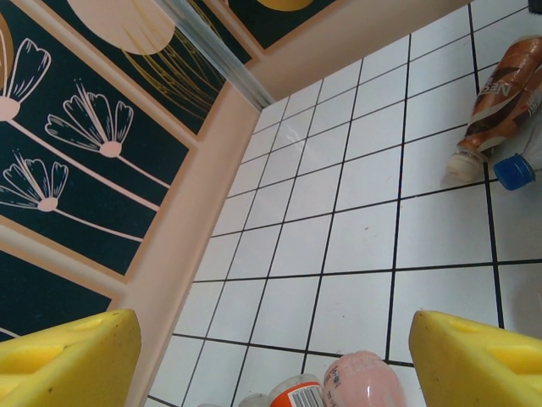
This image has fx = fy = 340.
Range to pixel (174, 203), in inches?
27.4 inches
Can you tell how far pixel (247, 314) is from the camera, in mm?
500 millimetres
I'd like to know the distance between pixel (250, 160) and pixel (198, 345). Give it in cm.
41.4 centimetres
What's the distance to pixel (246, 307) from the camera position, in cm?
50.8 centimetres
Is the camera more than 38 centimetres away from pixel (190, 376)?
yes
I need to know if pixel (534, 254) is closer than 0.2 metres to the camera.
no
